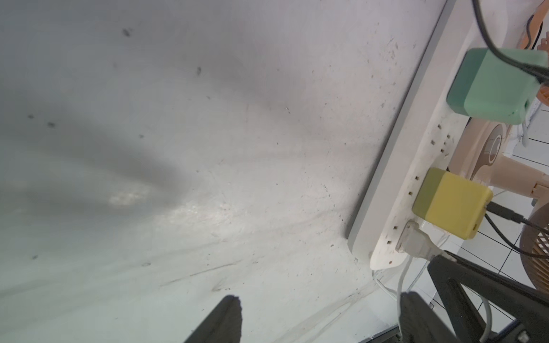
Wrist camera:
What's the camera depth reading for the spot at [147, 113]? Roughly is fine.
98 mm
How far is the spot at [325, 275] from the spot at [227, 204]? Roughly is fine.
149 mm
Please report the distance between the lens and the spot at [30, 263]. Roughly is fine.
98 mm
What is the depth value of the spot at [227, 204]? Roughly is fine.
134 mm
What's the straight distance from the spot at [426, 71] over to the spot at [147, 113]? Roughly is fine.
193 mm
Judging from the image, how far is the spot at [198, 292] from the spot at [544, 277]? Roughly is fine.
400 mm
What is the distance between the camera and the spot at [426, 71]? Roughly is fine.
175 mm
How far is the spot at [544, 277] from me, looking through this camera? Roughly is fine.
258 mm
